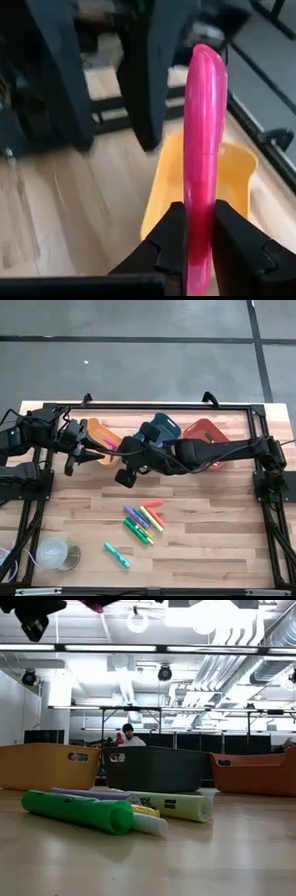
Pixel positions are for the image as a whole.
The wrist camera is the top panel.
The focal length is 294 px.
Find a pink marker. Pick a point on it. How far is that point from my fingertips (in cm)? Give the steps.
Where the fingertips would meet: at (201, 214), depth ≈ 10.9 cm
Pink marker: at (203, 146), depth ≈ 9.9 cm
Forward = object depth - fingertip depth = 9.9 - 10.9 = -1.0 cm
Right of the fingertips ≈ 0.0 cm
Down from the fingertips ≈ -2.5 cm
Distance = sqrt(forward^2 + right^2 + down^2) = sqrt((-1.0)^2 + 0.0^2 + (-2.5)^2) = 2.7 cm
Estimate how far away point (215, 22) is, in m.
0.180
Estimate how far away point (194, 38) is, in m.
0.185
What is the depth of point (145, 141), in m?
0.129
